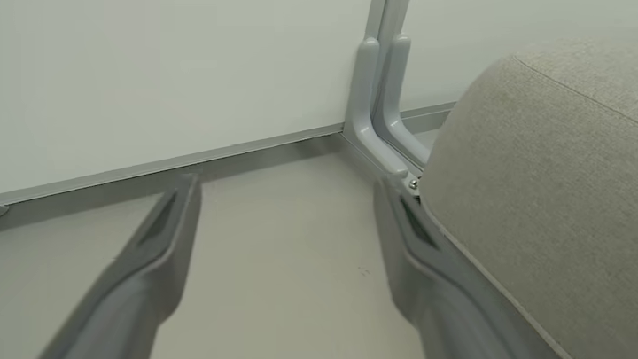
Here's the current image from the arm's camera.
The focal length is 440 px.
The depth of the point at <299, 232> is 661 mm.
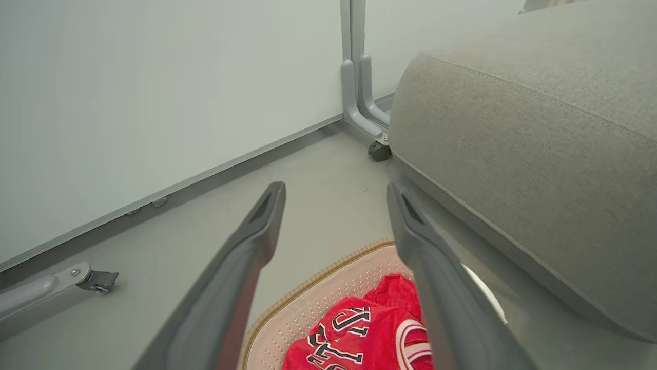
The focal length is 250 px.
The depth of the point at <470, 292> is 62 mm.
